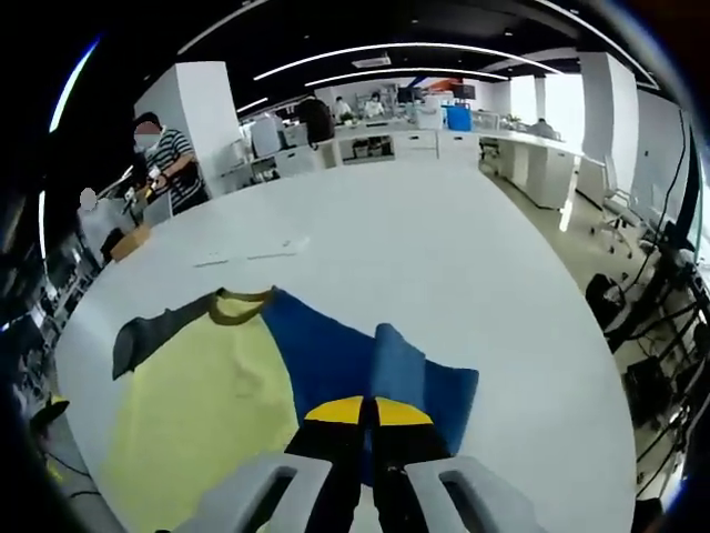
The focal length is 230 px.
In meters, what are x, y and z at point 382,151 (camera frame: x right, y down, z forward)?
(0.347, -2.705, 4.084)

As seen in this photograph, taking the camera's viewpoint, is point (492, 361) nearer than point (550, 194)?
Yes

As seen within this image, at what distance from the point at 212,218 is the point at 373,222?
0.649 m

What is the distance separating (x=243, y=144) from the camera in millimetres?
1915

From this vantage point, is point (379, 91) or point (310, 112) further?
point (379, 91)

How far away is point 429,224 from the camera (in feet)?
1.335

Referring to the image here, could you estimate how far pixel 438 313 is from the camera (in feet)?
0.847

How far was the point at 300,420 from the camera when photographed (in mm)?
177

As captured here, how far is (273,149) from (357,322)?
2.359 metres

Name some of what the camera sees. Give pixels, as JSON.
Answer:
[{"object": "blue sleeve", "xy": [394, 372]}]

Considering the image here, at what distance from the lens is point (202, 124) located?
1.714m

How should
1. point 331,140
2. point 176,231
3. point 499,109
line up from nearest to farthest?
point 176,231, point 331,140, point 499,109

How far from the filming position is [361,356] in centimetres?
23.0

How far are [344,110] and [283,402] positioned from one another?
5.686 metres

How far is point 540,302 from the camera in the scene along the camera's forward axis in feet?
0.785

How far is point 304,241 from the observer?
0.426 meters

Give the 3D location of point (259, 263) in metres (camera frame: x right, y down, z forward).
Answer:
(-0.193, -0.045, 0.398)

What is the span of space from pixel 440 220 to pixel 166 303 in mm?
582
